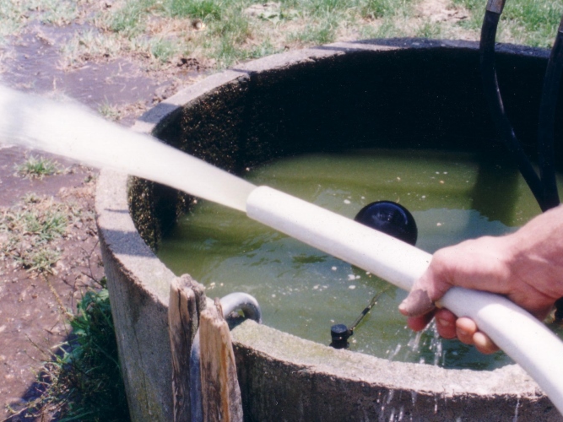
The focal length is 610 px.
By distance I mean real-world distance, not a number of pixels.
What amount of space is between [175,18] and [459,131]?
10.1ft

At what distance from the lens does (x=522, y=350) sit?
3.85ft

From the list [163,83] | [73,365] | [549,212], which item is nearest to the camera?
[549,212]

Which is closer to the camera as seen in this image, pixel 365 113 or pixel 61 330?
pixel 61 330

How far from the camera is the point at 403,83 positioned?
3.67 metres

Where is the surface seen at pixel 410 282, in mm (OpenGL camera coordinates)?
(300, -166, -1412)

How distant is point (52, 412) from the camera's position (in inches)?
99.0

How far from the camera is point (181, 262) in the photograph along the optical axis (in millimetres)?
3030

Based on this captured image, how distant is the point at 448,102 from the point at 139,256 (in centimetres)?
249

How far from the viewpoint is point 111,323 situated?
2.73 m

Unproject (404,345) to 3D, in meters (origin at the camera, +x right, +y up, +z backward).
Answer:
(0.54, -0.59, -2.66)

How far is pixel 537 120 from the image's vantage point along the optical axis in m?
3.63

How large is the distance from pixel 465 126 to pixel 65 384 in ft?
8.86

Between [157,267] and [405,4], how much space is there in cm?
468

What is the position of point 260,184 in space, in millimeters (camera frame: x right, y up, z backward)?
(-123, 155, -3541)

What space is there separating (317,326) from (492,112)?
1246 mm

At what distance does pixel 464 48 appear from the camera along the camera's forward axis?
3.47 meters

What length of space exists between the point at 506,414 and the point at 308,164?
96.2 inches

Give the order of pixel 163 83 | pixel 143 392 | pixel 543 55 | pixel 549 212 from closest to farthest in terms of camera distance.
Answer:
pixel 549 212, pixel 143 392, pixel 543 55, pixel 163 83

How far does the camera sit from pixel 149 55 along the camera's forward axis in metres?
5.24

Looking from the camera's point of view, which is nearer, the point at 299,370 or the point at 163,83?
the point at 299,370

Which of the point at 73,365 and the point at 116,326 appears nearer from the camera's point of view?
the point at 116,326

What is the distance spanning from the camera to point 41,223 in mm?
3517
